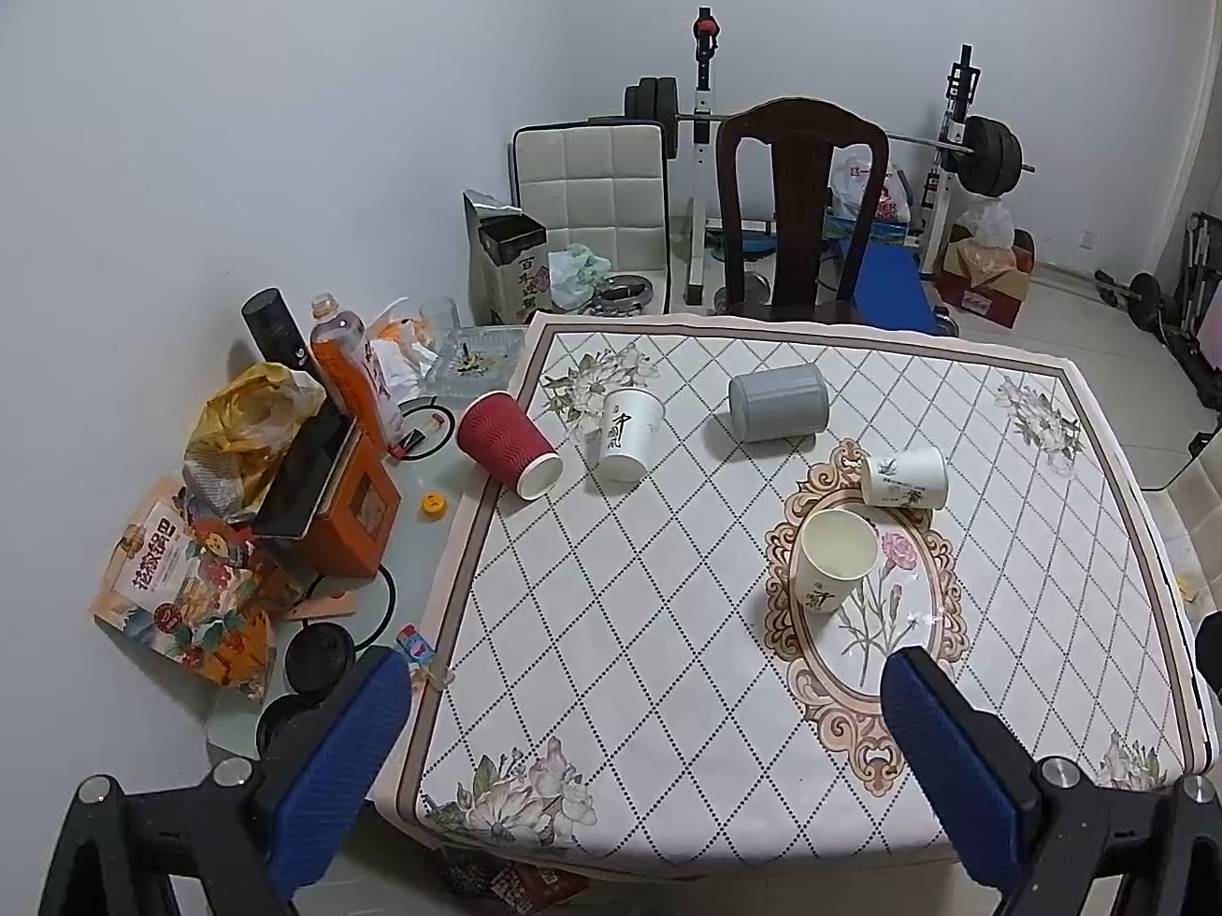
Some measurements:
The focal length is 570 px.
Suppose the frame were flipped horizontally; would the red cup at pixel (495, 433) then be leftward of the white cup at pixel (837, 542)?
no
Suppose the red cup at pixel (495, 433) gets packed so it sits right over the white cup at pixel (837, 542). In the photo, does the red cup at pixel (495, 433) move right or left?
right
